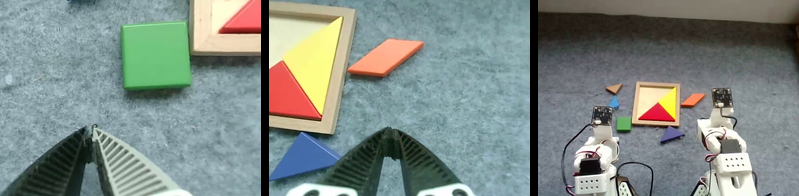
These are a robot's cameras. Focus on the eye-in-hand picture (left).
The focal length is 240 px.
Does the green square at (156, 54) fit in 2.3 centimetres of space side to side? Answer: no
